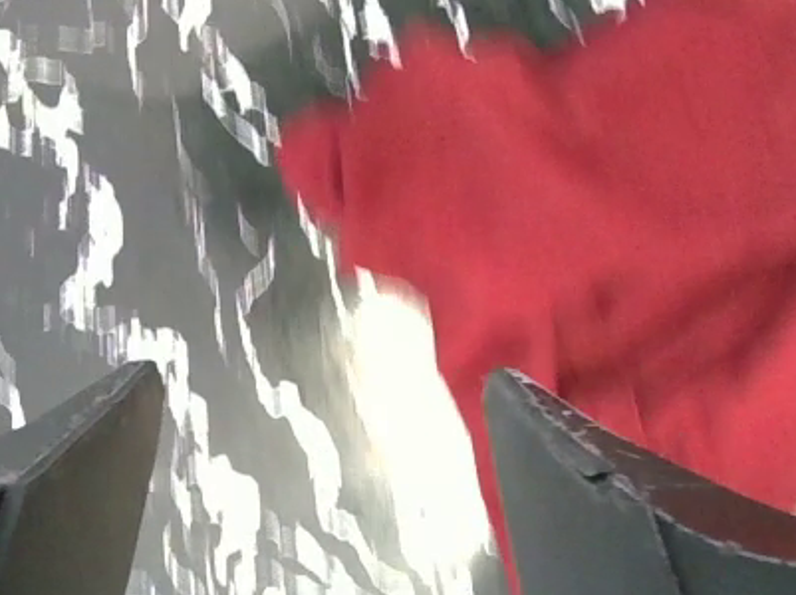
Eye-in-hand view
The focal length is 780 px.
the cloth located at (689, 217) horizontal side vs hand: right
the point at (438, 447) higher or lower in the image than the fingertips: lower
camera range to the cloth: 31.4 cm
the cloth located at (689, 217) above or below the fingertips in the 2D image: above
